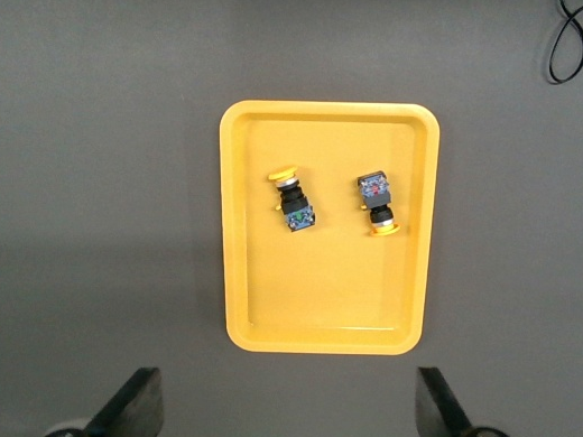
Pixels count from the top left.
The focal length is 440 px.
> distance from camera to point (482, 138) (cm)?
53.8 cm.
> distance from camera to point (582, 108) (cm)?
52.1 cm.
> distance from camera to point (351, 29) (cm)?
52.0 cm.
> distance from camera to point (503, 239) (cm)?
56.4 cm.
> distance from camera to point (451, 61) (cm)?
52.0 cm.
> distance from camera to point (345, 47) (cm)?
52.5 cm.
